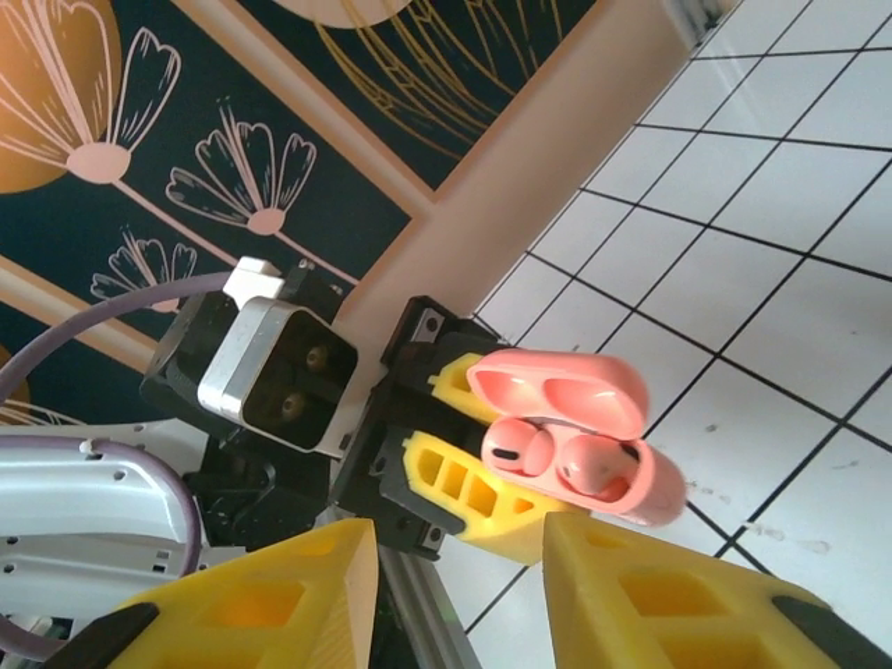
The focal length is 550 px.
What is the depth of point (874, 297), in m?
0.363
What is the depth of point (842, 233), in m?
0.403
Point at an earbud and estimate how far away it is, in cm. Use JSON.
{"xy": [519, 446], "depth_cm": 16.0}
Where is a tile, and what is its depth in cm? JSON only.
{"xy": [818, 340], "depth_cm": 37.3}
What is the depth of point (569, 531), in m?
0.079
